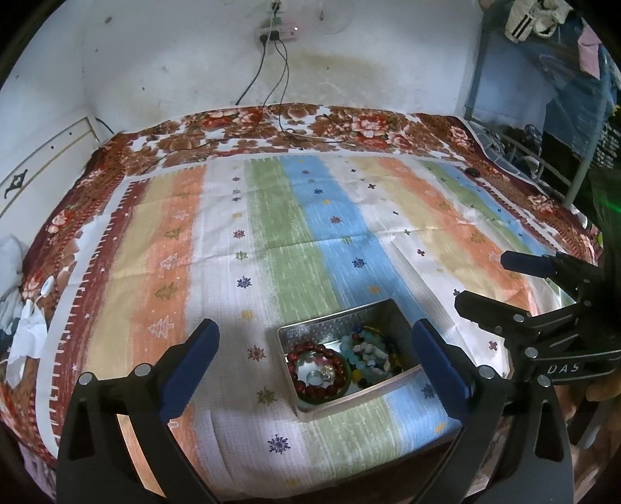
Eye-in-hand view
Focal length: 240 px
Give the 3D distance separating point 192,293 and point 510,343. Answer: 37.7 centimeters
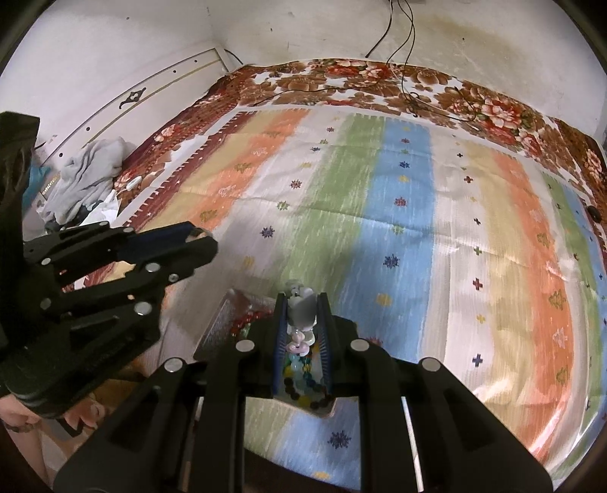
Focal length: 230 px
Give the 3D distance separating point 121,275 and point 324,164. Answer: 45.8 centimeters
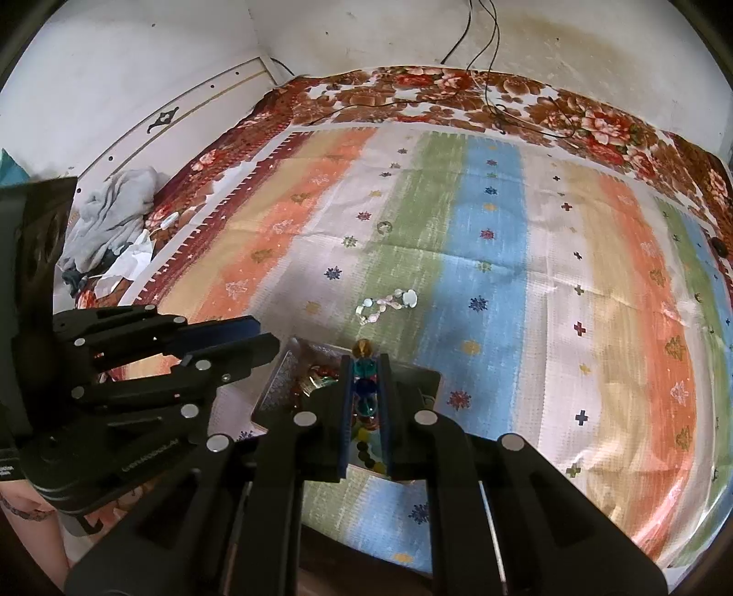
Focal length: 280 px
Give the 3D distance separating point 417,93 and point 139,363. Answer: 101.3 centimeters
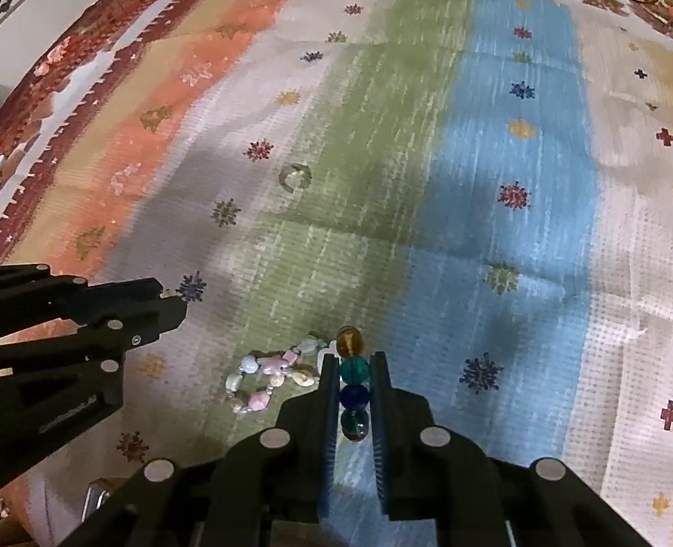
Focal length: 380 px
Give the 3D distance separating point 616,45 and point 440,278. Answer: 38.1 centimeters
